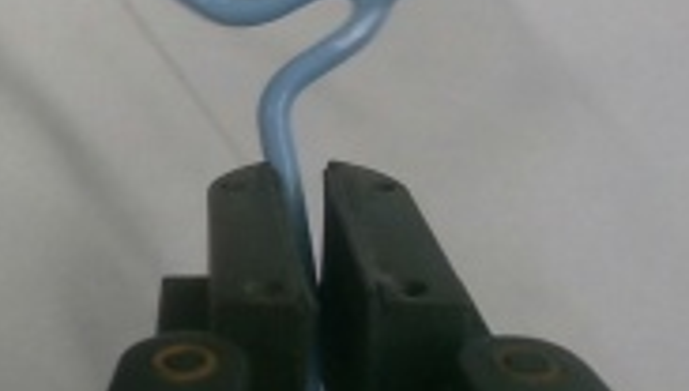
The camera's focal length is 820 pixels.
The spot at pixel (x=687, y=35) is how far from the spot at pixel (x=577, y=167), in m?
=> about 0.044 metres
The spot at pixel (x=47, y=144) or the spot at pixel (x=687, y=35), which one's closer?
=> the spot at pixel (x=47, y=144)
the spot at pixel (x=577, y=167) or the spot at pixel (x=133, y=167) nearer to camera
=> the spot at pixel (x=133, y=167)
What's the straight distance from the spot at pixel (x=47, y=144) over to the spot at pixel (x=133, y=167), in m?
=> about 0.017 metres
